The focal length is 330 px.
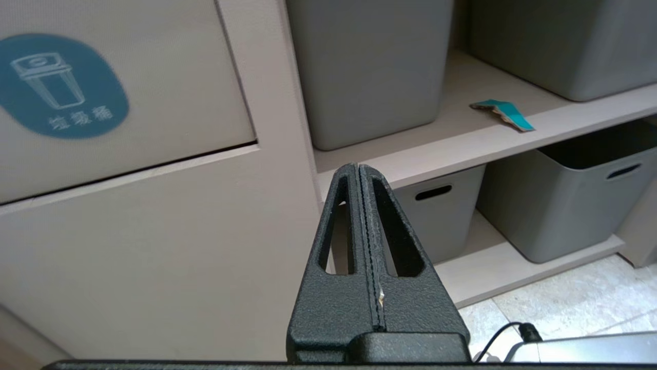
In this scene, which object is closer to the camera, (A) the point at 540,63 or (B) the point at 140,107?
(B) the point at 140,107

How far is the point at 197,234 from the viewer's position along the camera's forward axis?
0.423 m

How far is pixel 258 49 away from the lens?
12.43 inches

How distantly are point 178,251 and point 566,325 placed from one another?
0.807 meters

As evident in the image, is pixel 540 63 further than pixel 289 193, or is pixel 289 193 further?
pixel 540 63

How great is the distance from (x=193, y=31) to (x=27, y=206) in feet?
0.824

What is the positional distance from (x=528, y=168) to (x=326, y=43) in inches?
20.50

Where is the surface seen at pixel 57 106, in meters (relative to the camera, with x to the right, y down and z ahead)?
(-0.248, -0.075, 0.304)

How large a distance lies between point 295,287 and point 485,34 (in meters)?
0.675

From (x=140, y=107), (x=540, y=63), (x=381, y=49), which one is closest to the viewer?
(x=140, y=107)

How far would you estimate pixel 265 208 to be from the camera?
43.0 cm

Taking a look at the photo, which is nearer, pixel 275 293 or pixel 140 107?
pixel 140 107

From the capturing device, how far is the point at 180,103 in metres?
0.336

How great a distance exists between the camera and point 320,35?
0.431 meters

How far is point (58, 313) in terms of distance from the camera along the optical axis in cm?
43.6

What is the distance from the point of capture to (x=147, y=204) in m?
0.378

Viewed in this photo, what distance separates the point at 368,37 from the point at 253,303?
17.15 inches

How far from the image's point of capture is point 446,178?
64.7cm

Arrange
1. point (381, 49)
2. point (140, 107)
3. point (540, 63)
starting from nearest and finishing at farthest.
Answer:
point (140, 107) → point (381, 49) → point (540, 63)

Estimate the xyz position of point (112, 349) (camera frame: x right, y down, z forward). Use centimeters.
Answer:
(-33.2, 24.7, 50.8)

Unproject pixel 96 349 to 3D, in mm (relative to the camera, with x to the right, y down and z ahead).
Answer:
(-350, 242, 498)

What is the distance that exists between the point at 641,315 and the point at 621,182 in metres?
0.308

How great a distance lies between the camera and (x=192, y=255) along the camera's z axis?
0.441 m
